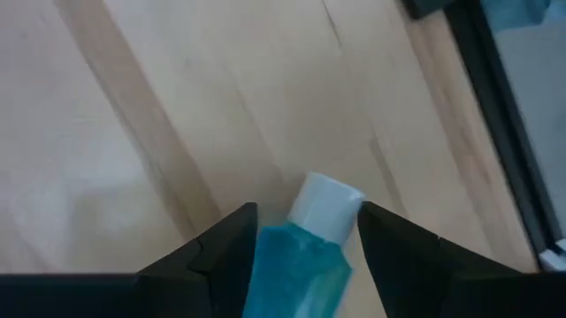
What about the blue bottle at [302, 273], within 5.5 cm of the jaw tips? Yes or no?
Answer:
yes
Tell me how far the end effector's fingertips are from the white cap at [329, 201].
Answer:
0.012 m
